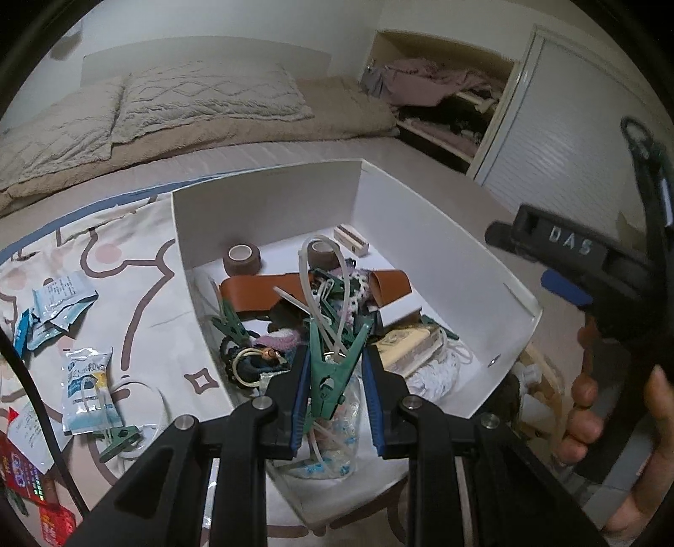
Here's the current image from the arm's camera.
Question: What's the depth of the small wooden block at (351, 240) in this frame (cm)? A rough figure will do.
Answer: Roughly 36 cm from the viewpoint.

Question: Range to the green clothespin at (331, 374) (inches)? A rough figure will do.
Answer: The depth is 5 in.

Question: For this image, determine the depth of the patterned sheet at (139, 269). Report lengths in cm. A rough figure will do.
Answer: 27 cm.

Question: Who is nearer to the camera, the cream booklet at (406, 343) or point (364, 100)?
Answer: Pretty sure it's the cream booklet at (406, 343).

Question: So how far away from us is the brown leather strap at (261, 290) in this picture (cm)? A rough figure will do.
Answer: Its depth is about 28 cm.

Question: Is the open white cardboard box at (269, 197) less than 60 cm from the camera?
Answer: Yes.

